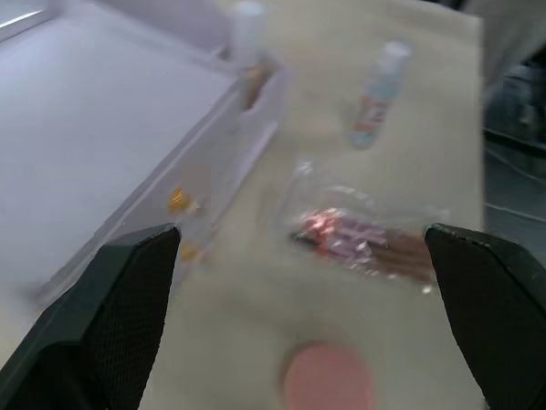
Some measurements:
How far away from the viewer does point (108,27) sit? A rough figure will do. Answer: 24 cm
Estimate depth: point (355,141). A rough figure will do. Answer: 39 cm
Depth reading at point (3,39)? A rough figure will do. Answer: 21 cm
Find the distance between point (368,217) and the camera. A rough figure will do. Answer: 33 cm
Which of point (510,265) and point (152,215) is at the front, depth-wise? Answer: Point (510,265)
